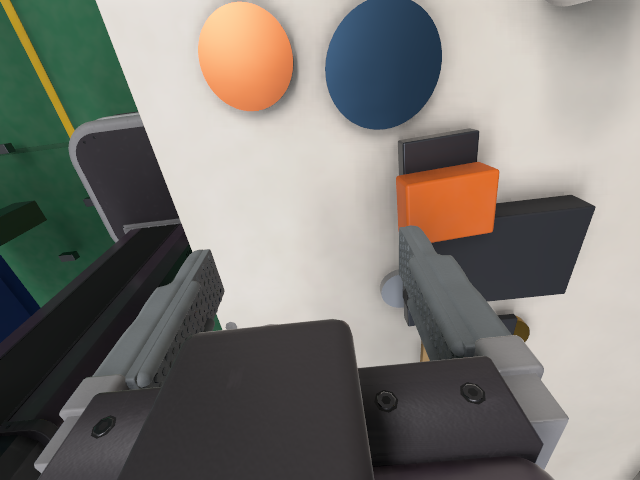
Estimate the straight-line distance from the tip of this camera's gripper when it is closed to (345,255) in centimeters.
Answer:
19.8

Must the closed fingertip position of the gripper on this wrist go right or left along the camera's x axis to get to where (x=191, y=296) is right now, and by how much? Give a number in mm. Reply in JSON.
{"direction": "left", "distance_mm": 46}

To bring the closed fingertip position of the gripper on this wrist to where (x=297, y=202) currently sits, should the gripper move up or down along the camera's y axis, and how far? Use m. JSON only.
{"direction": "up", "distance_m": 0.051}

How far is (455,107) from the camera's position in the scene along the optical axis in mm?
276

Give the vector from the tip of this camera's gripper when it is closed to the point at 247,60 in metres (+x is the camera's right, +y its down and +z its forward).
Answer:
(-0.052, -0.157, 0.087)

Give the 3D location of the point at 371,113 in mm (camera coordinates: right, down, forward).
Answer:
(45, -112, 266)

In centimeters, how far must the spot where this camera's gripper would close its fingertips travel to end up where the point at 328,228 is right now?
17.9

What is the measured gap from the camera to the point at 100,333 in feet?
1.82

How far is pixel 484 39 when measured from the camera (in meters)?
0.25

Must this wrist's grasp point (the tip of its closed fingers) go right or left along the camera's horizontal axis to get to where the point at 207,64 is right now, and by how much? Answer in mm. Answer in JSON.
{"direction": "left", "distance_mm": 85}

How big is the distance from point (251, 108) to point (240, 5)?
2.82 inches

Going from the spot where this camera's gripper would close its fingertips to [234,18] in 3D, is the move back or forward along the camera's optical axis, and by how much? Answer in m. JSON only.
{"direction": "forward", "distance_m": 0.073}

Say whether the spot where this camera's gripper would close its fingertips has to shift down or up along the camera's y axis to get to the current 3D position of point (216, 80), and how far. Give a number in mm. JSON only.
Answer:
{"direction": "up", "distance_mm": 144}

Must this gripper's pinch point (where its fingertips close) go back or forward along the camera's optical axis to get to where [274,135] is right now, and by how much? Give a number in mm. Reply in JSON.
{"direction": "forward", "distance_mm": 127}

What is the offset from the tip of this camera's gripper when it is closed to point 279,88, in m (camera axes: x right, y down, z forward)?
(-0.028, -0.139, 0.097)

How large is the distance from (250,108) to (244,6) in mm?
71

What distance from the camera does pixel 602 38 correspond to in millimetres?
252

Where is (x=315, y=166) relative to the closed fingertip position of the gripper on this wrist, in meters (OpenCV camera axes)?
(0.002, -0.084, 0.142)

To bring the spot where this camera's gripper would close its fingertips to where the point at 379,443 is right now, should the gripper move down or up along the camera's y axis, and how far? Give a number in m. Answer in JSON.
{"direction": "down", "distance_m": 0.027}

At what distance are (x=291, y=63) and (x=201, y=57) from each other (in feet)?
0.24
